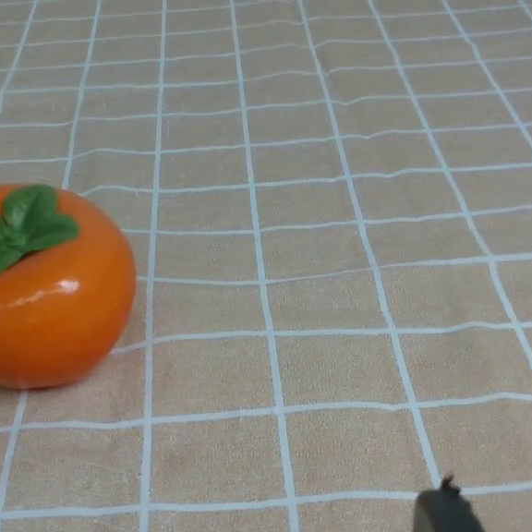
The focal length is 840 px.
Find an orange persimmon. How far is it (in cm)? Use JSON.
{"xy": [18, 261], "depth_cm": 29.0}
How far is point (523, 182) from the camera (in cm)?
39.7
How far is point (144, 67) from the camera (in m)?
0.526
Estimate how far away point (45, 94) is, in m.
0.510
